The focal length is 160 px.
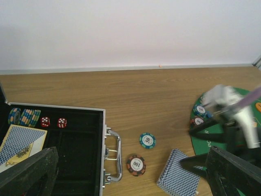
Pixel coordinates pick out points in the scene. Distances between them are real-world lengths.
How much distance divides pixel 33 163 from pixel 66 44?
0.434 metres

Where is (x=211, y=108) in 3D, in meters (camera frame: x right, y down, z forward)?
(0.104, 0.011, 0.202)

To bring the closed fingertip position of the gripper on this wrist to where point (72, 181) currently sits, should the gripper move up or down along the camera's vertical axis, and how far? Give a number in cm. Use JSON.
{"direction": "down", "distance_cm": 11.1}

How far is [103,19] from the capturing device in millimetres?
419

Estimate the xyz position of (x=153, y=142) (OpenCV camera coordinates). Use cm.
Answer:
(5.7, 10.1, 38.1)

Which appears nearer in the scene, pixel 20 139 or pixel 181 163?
pixel 181 163

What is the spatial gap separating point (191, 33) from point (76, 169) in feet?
1.719

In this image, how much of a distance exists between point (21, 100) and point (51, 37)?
177mm

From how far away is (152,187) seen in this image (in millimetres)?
319

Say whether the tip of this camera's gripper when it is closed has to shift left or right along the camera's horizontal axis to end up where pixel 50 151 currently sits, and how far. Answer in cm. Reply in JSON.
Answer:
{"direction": "left", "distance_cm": 4.4}

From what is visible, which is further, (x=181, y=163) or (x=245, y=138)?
(x=181, y=163)

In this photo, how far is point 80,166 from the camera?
312mm

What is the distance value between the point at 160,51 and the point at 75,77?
300 mm

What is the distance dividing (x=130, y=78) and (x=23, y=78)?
0.978ft

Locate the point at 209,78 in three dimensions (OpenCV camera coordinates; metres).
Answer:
(0.299, -0.077, 0.595)

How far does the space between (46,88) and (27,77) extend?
6.6 cm

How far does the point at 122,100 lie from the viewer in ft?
1.461

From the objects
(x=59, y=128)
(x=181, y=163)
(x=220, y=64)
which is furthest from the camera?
(x=220, y=64)

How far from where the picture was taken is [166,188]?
1.009 ft

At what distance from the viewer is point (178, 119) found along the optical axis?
443mm

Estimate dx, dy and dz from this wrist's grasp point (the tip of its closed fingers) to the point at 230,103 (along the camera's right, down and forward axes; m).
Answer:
(0.121, -0.030, 0.097)

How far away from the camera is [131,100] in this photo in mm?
452

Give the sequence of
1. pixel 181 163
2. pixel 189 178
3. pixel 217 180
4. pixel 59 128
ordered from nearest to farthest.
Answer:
pixel 217 180, pixel 181 163, pixel 189 178, pixel 59 128

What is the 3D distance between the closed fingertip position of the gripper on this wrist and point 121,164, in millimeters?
252

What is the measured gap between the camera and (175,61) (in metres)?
0.616

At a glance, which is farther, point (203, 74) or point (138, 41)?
point (203, 74)

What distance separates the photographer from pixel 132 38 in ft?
1.591
